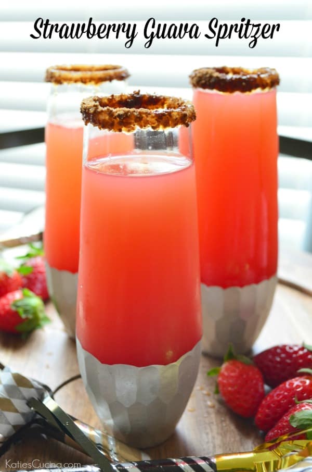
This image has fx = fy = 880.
The vector from point x=157, y=262 to the tall glass near x=139, y=264 has a length of 0.8cm.
Comparing the fresh strawberry near x=239, y=384 with the graham cracker rim near x=136, y=112, the nearer to the camera is the graham cracker rim.
The z-distance from the camera to the tall glass near x=139, y=264 is 38.2cm.
The depth at point x=55, y=214 is 48.3cm.
As far as I can tell, point x=157, y=262 is 38.3cm from the camera.
The camera is separated from point x=62, y=382 by 45.2cm.
